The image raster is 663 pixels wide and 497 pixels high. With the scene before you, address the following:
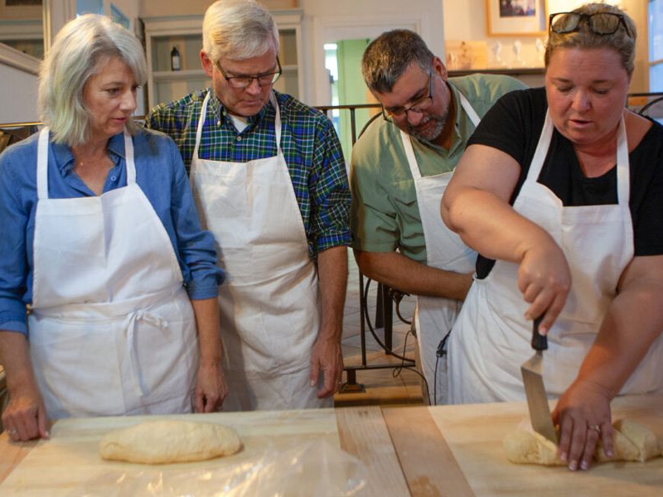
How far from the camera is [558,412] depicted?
1.09 metres

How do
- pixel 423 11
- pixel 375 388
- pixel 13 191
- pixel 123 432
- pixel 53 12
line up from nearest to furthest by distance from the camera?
pixel 123 432 < pixel 13 191 < pixel 375 388 < pixel 53 12 < pixel 423 11

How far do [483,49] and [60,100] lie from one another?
674 centimetres

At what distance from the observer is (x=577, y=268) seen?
1.30m

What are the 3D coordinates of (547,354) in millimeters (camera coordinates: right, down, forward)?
(430, 211, 1316)

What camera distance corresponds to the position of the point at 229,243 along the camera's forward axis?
172 centimetres

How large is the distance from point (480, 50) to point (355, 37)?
1696 millimetres

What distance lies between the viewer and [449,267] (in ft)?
6.10

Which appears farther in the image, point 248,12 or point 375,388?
point 375,388

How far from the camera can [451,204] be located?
125 cm

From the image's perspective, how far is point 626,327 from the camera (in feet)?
3.81

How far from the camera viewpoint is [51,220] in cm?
138

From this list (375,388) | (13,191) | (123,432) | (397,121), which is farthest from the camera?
(375,388)

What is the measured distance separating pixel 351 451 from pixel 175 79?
592 centimetres

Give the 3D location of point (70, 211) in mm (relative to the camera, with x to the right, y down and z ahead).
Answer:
(-542, -77, 1389)

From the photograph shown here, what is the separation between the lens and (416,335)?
79.8 inches

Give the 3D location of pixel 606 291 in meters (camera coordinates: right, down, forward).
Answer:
(0.54, 0.08, 1.30)

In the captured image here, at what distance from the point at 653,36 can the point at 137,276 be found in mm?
7792

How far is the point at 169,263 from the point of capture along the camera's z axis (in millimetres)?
1465

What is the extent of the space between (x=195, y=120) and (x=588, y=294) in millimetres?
1046

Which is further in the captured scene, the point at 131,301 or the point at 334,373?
the point at 334,373

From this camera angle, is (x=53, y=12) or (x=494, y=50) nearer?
(x=53, y=12)

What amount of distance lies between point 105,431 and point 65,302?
1.19 feet
